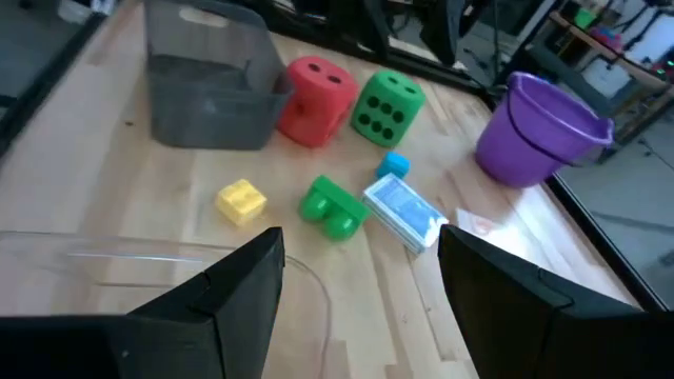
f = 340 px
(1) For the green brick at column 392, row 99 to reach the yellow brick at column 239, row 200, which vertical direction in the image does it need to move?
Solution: down
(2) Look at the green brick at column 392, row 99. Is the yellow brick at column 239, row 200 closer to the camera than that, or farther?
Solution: closer
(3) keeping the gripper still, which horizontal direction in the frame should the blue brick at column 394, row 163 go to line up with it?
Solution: left
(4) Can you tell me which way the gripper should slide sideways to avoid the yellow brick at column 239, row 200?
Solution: right
